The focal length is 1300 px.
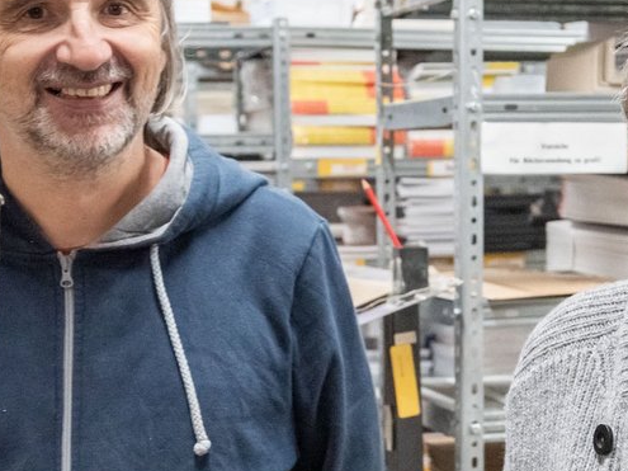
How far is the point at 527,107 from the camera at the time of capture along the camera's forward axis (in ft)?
7.76

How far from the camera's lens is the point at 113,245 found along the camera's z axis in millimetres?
1606

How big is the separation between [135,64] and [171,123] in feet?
0.61

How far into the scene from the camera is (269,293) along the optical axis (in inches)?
64.7

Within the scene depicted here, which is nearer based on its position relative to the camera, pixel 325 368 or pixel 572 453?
pixel 572 453

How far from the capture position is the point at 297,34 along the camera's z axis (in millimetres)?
4444

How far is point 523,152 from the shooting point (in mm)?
2337

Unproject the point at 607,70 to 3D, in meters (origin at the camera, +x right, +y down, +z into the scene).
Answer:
(0.56, -0.32, 2.46)

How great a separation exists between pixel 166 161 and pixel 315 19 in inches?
120

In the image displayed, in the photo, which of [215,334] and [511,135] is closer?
[215,334]

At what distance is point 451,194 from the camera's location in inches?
134

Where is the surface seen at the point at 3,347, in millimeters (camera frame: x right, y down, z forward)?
(-367, 134, 1593)

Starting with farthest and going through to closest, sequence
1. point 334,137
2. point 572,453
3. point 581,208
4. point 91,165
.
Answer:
point 334,137
point 581,208
point 91,165
point 572,453

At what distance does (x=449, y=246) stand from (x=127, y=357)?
2.34 metres

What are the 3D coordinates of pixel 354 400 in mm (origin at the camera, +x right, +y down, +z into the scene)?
(55, 224, 1759)

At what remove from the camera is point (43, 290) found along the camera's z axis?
161 cm

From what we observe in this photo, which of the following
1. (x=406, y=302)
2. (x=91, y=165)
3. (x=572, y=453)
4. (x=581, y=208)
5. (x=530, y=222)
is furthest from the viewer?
(x=530, y=222)

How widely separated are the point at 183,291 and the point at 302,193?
3.47m

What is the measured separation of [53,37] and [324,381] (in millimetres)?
542

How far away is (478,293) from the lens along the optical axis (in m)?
2.39

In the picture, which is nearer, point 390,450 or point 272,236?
point 272,236

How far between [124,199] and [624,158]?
3.53 feet

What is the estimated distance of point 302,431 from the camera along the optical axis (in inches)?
67.3
